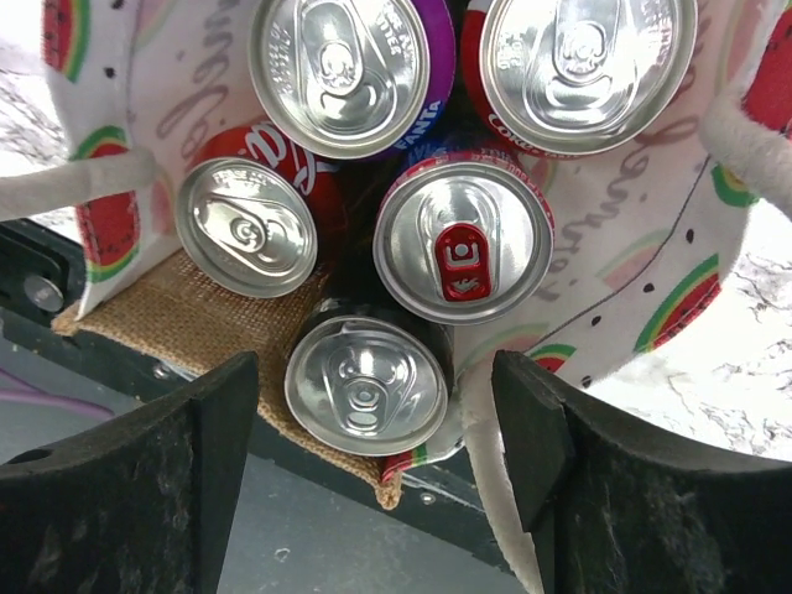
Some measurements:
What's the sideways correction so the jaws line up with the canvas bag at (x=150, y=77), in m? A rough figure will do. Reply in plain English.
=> Probably 0.07 m left.
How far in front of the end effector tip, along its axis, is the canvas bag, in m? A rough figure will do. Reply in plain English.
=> Something like 0.07 m.
